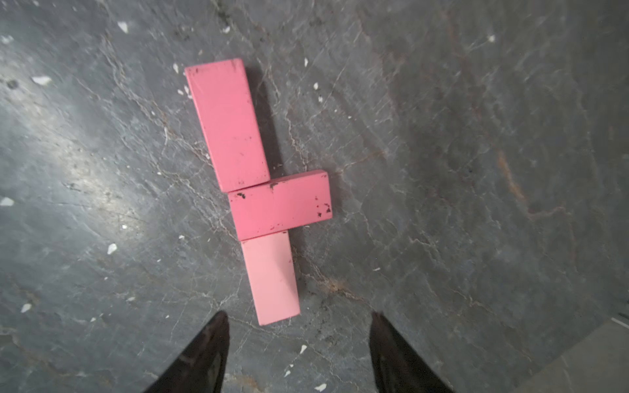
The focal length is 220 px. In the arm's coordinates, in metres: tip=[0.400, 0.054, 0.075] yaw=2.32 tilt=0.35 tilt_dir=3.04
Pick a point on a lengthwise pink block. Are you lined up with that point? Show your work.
Lengthwise pink block: at (217, 81)
Spot straight below the gripper: (284, 264)
Offset right in the picture ≈ -0.033 m
Offset up in the picture ≈ 0.097 m
Picture right, in the arm's axes = (cos(yaw), sin(yaw)) = (cos(2.32), sin(2.32)) = (-0.681, 0.732)
Picture up, in the arm's axes = (-sin(yaw), cos(yaw)) = (-0.732, -0.681)
Move = offset right · picture right + offset up · picture up = -0.033 · (-0.681, 0.732) + 0.097 · (-0.732, -0.681) = (-0.049, -0.090) m
New position = tip + move = (0.400, 0.054) + (-0.049, -0.090) = (0.351, -0.036) m
Length of the move = √((-0.049)² + (-0.090)²) = 0.102 m
Lined up (within 0.02 m)? 0.102 ≥ 0.02, so no
